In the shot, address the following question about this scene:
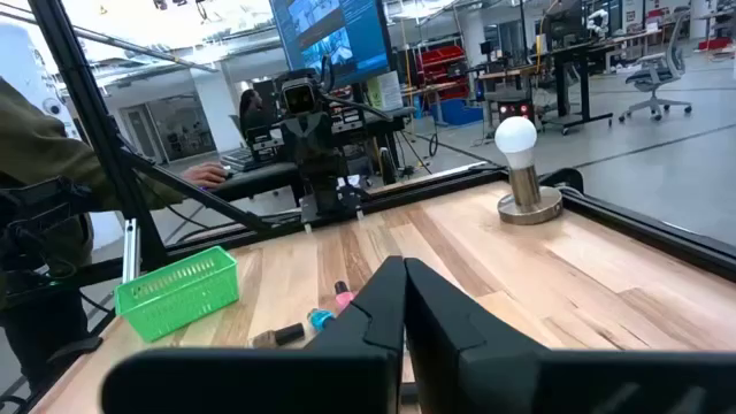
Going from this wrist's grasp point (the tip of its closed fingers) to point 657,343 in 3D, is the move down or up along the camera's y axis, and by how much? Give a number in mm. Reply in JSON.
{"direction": "down", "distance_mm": 93}

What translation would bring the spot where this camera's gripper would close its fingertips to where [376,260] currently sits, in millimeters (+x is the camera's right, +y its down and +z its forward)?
(2, 61, 454)

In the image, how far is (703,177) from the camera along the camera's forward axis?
2513 mm

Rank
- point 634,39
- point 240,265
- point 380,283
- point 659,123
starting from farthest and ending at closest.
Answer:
point 634,39 → point 659,123 → point 240,265 → point 380,283

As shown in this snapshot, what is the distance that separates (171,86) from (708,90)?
6.49 metres

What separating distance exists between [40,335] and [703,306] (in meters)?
1.08

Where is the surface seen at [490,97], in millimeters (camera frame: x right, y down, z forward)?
(1560, -1416, 4747)

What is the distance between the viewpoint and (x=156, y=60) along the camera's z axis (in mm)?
4300

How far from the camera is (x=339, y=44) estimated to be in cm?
116.8

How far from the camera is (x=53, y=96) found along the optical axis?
3468mm

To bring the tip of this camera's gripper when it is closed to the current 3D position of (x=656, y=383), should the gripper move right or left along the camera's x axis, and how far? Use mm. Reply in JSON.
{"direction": "right", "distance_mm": 16}

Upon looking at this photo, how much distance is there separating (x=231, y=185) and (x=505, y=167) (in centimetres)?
76.3

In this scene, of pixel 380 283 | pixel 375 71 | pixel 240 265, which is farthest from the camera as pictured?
pixel 375 71

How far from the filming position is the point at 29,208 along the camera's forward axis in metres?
0.67

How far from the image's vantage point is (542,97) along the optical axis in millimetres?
4889

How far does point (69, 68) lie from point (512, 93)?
15.565ft

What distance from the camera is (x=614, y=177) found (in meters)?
2.83

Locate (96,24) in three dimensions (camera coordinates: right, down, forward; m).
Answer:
(-3.016, -2.026, 4.074)

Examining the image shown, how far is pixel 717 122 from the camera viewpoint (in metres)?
3.47

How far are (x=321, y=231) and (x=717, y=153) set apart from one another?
11.482 feet

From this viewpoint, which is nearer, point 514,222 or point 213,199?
point 514,222

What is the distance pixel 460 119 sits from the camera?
16.986 feet

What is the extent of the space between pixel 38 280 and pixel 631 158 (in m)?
3.79

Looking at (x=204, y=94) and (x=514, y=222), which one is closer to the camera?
(x=514, y=222)

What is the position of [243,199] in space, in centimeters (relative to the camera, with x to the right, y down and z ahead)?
(-38.8, -2.6, 115.2)

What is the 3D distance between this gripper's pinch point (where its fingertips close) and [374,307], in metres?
0.04
